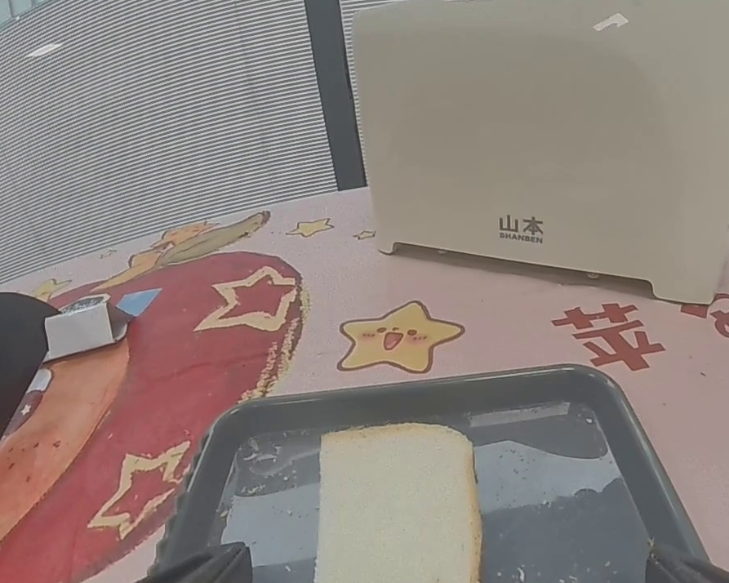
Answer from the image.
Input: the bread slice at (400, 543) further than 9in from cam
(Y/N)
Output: N
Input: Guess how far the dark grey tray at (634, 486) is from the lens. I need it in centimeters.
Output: about 10.7cm
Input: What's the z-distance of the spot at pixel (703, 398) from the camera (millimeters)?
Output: about 136mm
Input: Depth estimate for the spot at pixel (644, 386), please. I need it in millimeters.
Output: about 150mm
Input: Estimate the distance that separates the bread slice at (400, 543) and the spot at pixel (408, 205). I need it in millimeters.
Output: about 220mm
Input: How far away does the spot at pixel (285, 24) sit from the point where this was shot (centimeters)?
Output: about 105.2cm
